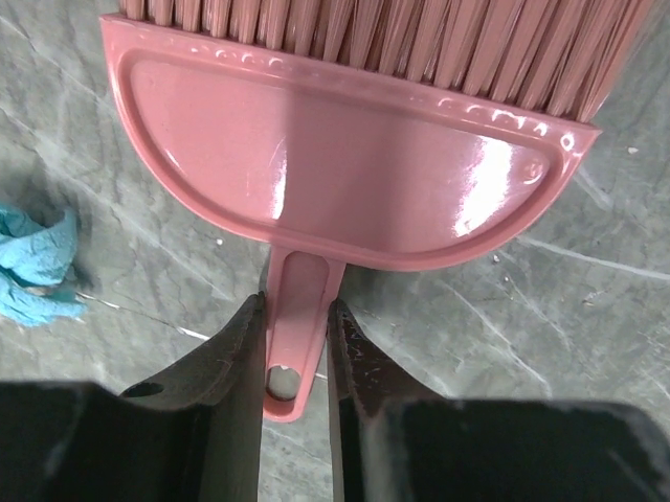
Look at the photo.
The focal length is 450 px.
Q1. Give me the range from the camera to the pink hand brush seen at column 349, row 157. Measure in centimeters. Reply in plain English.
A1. Looking through the camera, the pink hand brush seen at column 349, row 157 is about 11.9 centimeters away.

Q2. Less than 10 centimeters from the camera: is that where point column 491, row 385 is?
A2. No

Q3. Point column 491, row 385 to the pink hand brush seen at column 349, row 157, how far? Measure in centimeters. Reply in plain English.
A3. The vector from point column 491, row 385 to the pink hand brush seen at column 349, row 157 has a length of 10.1 centimeters.

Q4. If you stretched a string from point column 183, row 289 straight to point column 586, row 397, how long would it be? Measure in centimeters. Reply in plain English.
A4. The real-world distance between point column 183, row 289 and point column 586, row 397 is approximately 14.8 centimeters.

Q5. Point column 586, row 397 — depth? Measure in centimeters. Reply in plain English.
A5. Point column 586, row 397 has a depth from the camera of 16.3 centimeters.

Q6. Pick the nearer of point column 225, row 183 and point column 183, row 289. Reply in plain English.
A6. Of point column 225, row 183 and point column 183, row 289, nearest the camera position is point column 225, row 183.

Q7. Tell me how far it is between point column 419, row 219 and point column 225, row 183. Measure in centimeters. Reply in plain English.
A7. Measured in 3D, the distance from point column 419, row 219 to point column 225, row 183 is 5.5 centimeters.

